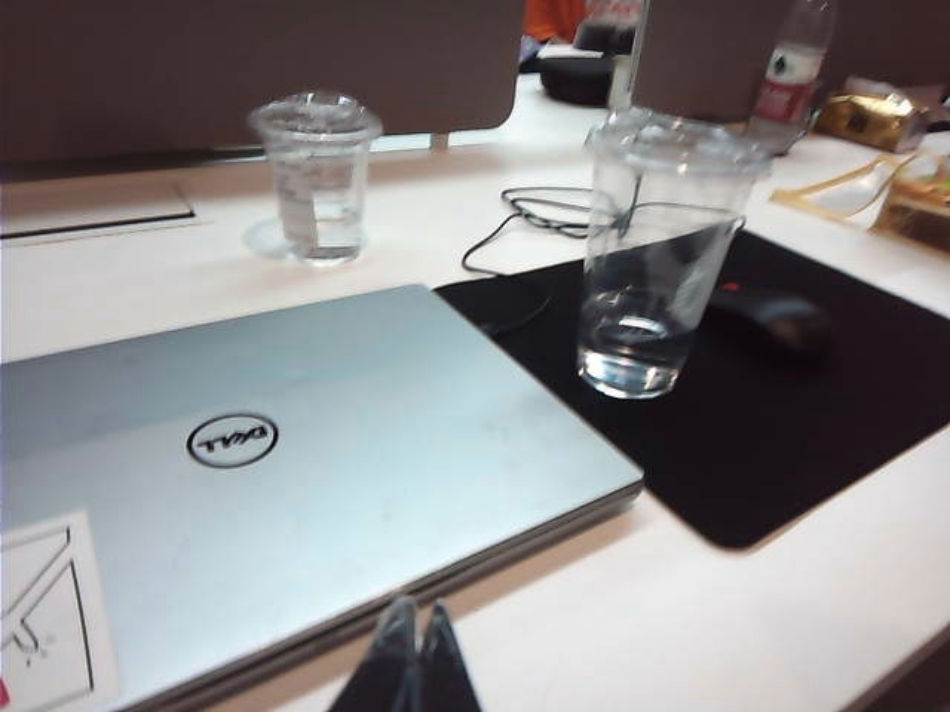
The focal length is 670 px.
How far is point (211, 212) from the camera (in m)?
0.60
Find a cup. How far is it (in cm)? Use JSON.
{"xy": [674, 178], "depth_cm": 32.2}
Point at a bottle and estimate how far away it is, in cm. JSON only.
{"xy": [780, 114], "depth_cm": 92.0}
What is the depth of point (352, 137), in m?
0.48
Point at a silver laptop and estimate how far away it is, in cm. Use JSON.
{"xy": [248, 478], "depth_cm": 29.8}
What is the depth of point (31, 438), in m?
0.31
